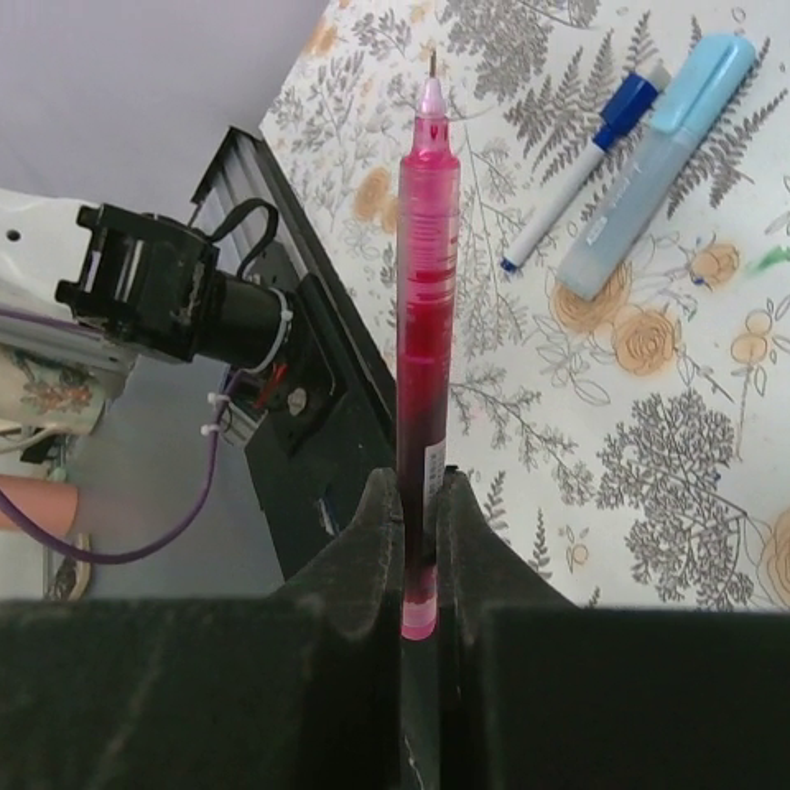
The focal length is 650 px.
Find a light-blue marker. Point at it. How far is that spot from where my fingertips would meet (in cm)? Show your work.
Where the fingertips would meet: at (425, 485), depth ≈ 14.9 cm
Light-blue marker: at (700, 91), depth ≈ 25.5 cm
Ahead = object depth - fingertip depth = 25.5 - 14.9 = 10.6 cm
Right of the fingertips ≈ 10.8 cm
Down from the fingertips ≈ -14.3 cm
Distance = √(ahead² + right² + down²) = √(10.6² + 10.8² + (-14.3)²) = 20.8 cm
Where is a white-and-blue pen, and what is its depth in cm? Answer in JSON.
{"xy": [637, 91], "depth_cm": 28.3}
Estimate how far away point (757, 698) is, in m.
0.032
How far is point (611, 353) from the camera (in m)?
0.274
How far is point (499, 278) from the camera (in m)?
0.335
